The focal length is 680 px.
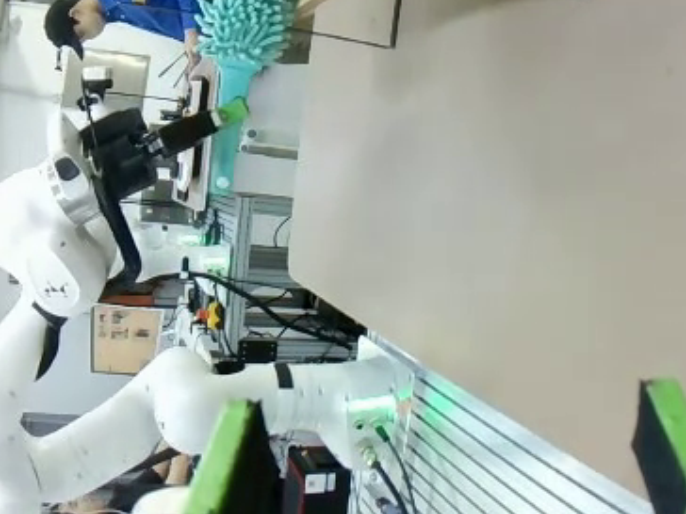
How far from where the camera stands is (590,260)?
1.587 ft

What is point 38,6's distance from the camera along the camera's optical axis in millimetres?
5124

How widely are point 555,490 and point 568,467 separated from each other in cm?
3.9

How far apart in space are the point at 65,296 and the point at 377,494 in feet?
2.182

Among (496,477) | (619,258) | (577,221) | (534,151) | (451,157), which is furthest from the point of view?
(496,477)

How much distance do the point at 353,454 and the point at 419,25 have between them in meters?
0.682

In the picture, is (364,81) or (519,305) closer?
(519,305)

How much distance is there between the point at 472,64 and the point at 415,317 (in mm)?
288

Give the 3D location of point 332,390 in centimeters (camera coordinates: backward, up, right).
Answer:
(-107.9, -21.6, -1.9)

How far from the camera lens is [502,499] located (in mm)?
816

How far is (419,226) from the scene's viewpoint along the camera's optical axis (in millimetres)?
764

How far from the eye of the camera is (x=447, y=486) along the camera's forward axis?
0.946 metres

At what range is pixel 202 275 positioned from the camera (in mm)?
2327

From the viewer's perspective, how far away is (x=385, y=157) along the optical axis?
870 millimetres

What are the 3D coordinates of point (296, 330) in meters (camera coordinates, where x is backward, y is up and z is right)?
(-2.674, -0.292, -0.185)

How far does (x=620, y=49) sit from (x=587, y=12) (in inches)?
2.27

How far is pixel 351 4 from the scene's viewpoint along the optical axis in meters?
1.040

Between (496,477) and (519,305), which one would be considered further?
(496,477)

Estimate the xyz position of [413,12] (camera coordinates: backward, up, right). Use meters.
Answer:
(-0.809, 0.308, 0.085)

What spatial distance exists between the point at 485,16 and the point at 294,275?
688 mm

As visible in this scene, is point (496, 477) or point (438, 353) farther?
point (496, 477)

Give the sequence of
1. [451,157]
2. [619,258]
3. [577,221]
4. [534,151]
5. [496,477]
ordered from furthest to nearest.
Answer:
1. [496,477]
2. [451,157]
3. [534,151]
4. [577,221]
5. [619,258]

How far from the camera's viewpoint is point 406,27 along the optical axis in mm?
831
